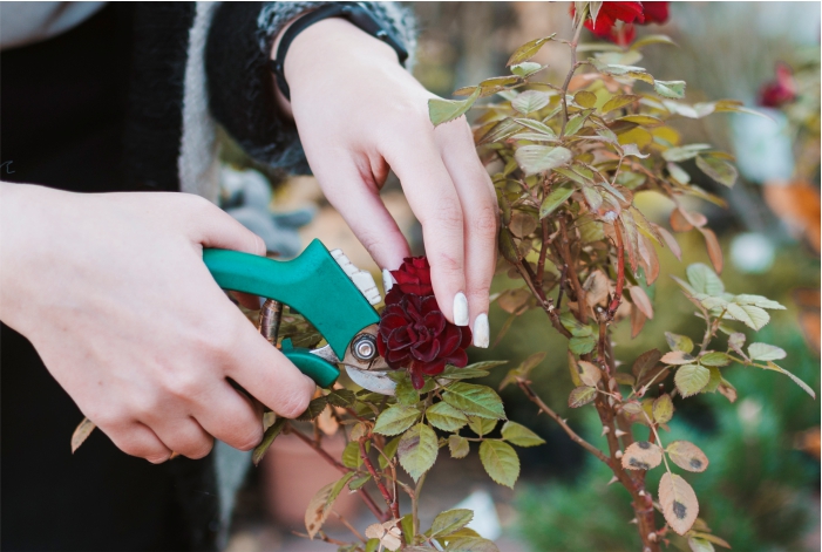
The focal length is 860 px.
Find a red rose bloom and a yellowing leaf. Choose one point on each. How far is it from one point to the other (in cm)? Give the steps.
Red rose bloom: pixel (419, 327), depth ≈ 42.6 cm
Yellowing leaf: pixel (678, 503), depth ≈ 41.2 cm
Gap across the image ≈ 14.9 cm
Depth gap = 42.6 - 41.2 = 1.4 cm
Straight-line distance = sqrt(gap across the image^2 + depth gap^2) = sqrt(14.9^2 + 1.4^2) = 15.0 cm
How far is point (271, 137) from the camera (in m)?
0.66
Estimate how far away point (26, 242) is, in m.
0.39
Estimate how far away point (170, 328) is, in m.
0.40
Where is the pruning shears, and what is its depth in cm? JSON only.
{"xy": [316, 302], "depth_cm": 44.3}
